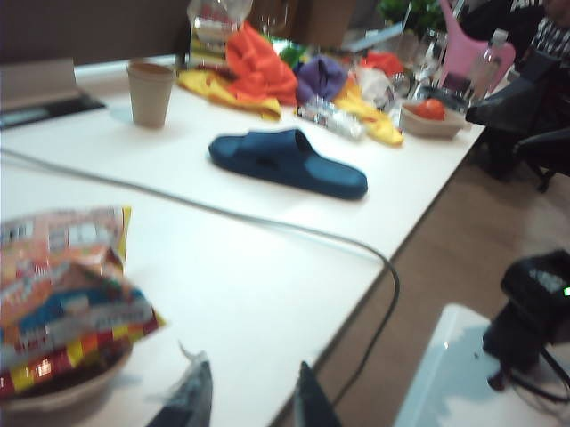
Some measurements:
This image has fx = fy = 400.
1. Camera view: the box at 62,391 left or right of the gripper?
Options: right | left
left
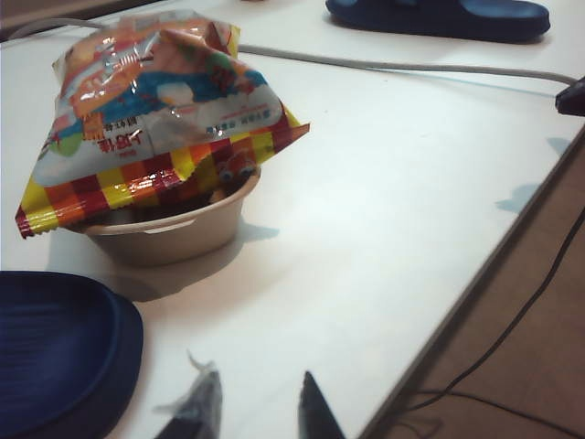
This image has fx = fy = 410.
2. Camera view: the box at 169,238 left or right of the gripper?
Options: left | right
left
